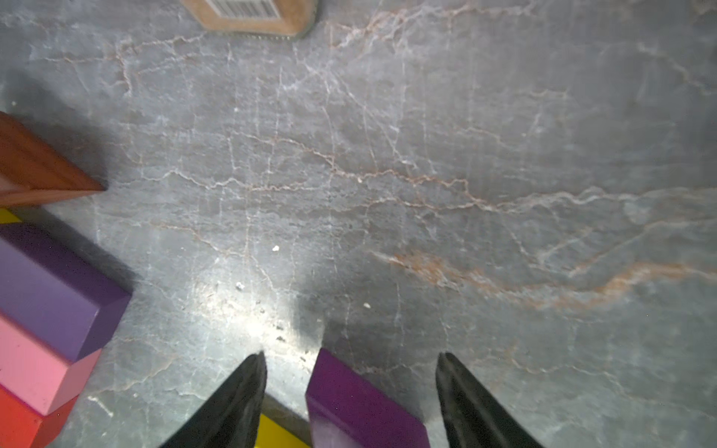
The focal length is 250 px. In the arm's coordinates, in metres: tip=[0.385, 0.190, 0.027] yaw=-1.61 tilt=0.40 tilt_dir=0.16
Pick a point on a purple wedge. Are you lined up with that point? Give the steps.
Purple wedge: at (357, 400)
Where the gripper would land: (356, 340)
Offset right in the picture ≈ 0.002 m
Offset up in the picture ≈ -0.016 m
Picture right, in the arm's axes = (cos(yaw), sin(yaw)) = (cos(-1.61), sin(-1.61)) = (-0.039, -0.999)
Picture up, in the arm's axes = (-sin(yaw), cos(yaw)) = (0.999, -0.039)
Move = offset right · picture right + offset up · picture up = 0.002 · (-0.039, -0.999) + (-0.016) · (0.999, -0.039) = (-0.016, -0.001) m
New position = tip + move = (0.385, 0.190) + (-0.016, -0.001) = (0.369, 0.189) m
Distance to move = √((-0.016)² + (-0.001)²) = 0.016 m
Lined up (within 0.02 m)? 0.016 < 0.02, so yes
